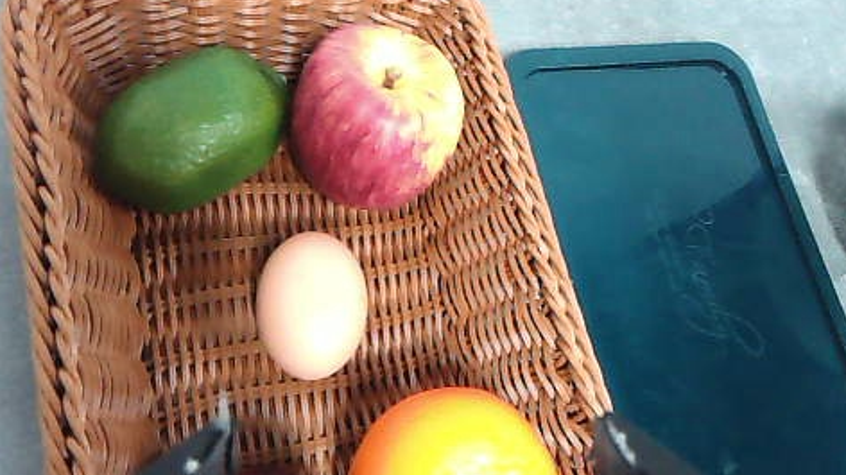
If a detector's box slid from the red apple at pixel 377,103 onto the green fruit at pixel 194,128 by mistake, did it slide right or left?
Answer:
Left.
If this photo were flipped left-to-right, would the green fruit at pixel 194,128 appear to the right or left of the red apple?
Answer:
Right.
